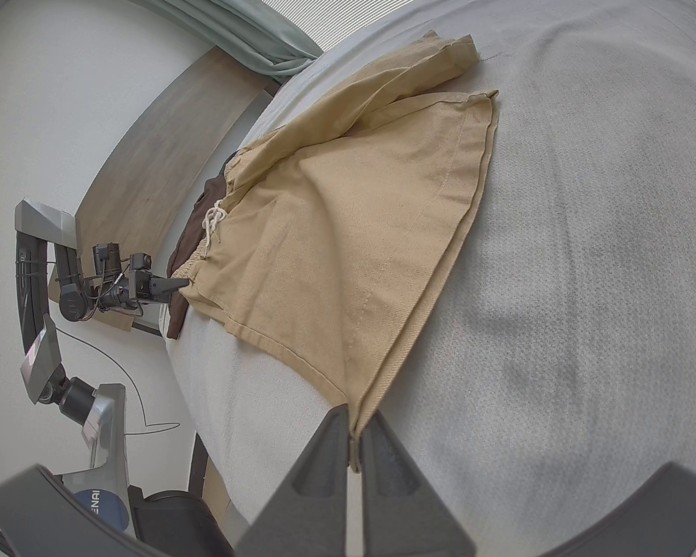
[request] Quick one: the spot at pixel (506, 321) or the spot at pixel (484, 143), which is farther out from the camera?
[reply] The spot at pixel (484, 143)
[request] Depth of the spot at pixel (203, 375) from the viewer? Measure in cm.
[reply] 26.6 centimetres
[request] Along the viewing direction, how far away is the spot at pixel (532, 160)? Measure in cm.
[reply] 9.4 centimetres
